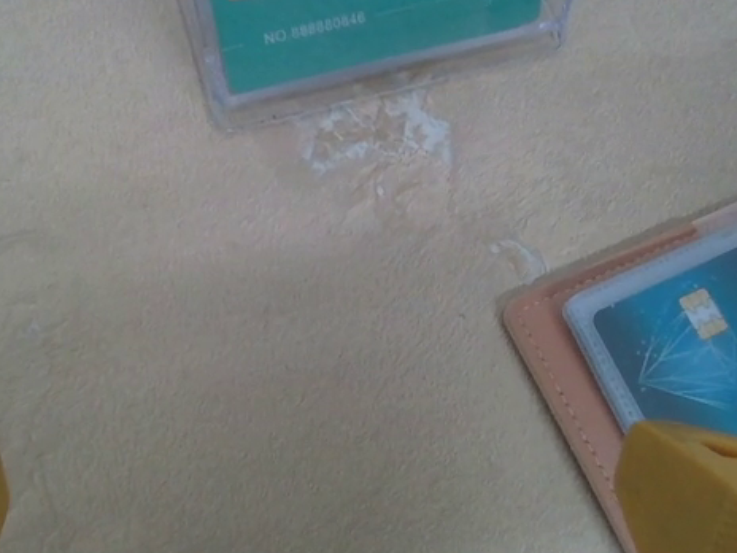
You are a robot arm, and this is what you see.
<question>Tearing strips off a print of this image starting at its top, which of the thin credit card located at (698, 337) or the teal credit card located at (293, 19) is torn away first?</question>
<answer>the teal credit card</answer>
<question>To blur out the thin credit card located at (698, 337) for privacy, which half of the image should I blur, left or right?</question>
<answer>right</answer>
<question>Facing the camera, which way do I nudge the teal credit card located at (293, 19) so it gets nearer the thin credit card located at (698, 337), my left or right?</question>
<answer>left</answer>
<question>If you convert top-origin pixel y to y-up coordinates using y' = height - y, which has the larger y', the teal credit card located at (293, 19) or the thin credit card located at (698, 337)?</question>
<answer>the teal credit card</answer>
